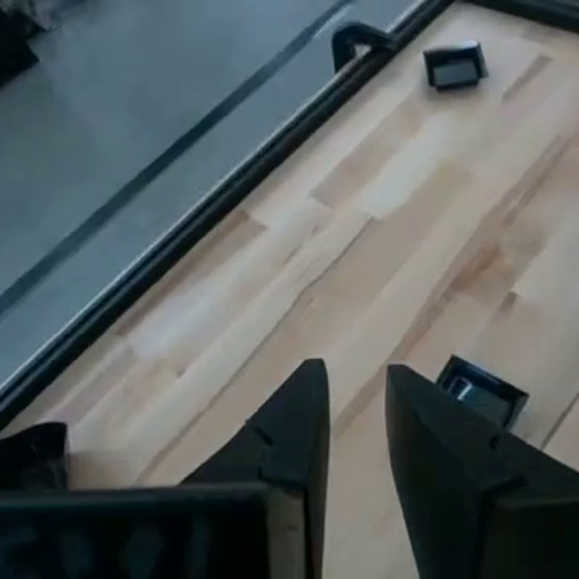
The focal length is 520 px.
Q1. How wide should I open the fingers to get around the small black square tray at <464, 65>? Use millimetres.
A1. I'd put it at 61 mm.

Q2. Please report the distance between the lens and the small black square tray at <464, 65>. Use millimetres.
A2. Roughly 567 mm.

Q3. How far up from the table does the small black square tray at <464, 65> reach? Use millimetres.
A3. Its top is 20 mm up.

